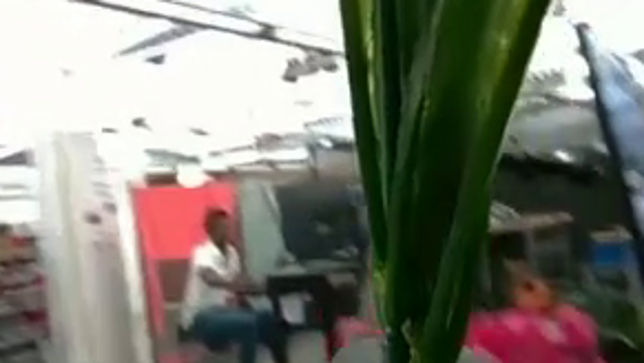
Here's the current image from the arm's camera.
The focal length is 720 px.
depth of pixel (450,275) Maybe 0.09 metres.
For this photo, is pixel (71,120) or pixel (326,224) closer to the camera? Pixel (326,224) is closer.
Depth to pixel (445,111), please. 0.09 metres.
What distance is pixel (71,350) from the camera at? The camera is 5.45 metres from pixel (71,350).
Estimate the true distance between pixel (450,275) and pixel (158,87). It comes to 5.36 metres.
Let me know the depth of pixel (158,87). The depth is 5.28 metres.
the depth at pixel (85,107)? 5.33 metres.
